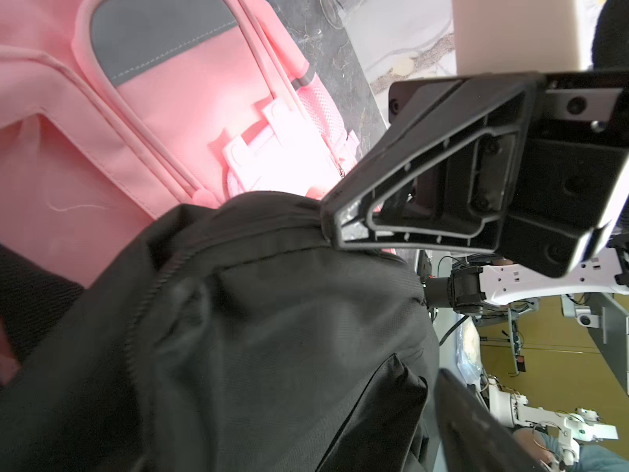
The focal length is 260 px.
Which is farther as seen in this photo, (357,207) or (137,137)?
(137,137)

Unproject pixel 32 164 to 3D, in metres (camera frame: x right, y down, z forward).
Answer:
(-0.109, -0.026, 0.110)

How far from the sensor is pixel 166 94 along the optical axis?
151mm

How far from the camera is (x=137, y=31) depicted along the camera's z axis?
0.463ft

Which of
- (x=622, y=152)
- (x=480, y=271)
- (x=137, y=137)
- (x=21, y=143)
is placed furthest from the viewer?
(x=480, y=271)

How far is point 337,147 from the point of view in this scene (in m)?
0.29

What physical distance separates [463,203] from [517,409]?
127.9 cm

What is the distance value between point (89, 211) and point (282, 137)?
13.1cm

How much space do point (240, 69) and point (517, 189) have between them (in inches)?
7.24

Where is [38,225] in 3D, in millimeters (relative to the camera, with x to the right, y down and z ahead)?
(-108, -4, 111)

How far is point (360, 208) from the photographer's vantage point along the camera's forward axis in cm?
8.3

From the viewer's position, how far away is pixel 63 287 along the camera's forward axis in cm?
11.5

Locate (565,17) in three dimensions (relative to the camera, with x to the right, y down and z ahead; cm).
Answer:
(8.4, -6.9, 8.2)

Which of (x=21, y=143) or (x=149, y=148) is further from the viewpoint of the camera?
(x=149, y=148)

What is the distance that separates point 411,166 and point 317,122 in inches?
8.06

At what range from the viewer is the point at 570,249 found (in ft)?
0.29

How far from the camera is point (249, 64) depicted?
193 mm

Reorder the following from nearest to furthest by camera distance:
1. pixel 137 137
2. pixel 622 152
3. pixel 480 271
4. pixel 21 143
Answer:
pixel 622 152 < pixel 21 143 < pixel 137 137 < pixel 480 271

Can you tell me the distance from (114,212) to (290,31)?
0.32 m

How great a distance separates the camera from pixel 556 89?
83 millimetres

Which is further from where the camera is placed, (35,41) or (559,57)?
(35,41)

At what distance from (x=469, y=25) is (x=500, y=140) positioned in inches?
2.08

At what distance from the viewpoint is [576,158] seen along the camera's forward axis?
0.08 m
